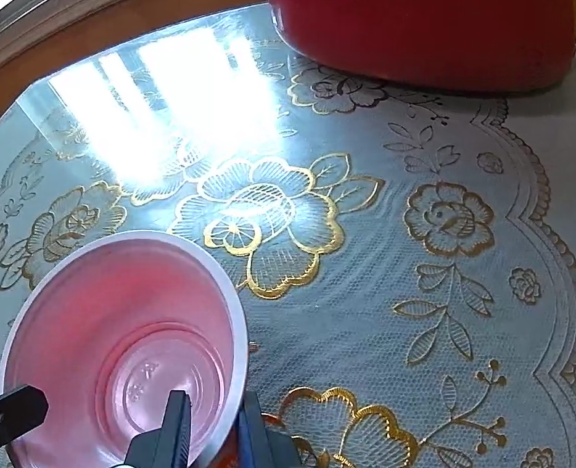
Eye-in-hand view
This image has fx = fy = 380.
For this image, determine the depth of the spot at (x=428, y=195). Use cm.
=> That's 22.2 cm.
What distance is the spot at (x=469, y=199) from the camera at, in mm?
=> Maybe 215 mm.
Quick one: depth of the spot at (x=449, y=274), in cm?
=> It's about 18.7 cm away.
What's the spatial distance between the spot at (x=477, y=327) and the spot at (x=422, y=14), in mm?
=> ~220 mm
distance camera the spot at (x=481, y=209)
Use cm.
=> 20.9 cm, roughly.
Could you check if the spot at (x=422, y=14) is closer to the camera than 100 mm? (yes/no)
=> No
